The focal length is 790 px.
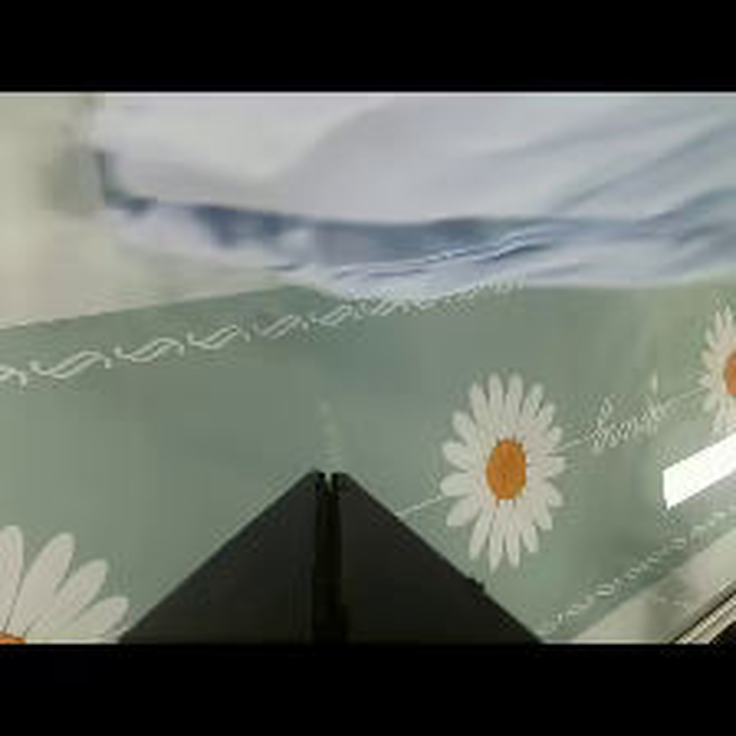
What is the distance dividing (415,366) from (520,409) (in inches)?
3.75

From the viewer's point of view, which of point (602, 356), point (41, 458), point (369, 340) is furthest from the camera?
point (602, 356)

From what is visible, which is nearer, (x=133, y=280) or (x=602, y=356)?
(x=133, y=280)

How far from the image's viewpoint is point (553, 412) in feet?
1.688

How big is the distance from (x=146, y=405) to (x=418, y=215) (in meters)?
0.192

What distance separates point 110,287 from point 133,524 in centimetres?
9.9

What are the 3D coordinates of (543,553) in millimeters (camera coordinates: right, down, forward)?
(128, 111, 504)

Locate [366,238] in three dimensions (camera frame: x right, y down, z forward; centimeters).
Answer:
(1.2, -7.5, 41.4)

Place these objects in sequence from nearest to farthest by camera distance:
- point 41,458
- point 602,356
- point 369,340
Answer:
point 41,458 → point 369,340 → point 602,356

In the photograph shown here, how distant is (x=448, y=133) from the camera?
0.446m

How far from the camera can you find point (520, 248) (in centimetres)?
49.4

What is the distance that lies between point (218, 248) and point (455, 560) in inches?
8.82

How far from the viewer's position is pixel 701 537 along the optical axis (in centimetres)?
63.6

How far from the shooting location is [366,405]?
0.413 metres

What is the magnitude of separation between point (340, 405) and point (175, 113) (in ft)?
0.521

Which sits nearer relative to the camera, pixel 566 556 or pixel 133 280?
pixel 133 280

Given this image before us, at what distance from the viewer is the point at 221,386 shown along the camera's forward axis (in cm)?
35.8

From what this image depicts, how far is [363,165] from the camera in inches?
16.25

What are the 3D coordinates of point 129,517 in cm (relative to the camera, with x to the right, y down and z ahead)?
(-8.9, 5.7, 33.0)

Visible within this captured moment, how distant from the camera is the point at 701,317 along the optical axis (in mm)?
640

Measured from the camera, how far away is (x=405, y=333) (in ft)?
1.415

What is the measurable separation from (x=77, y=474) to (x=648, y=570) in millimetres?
441
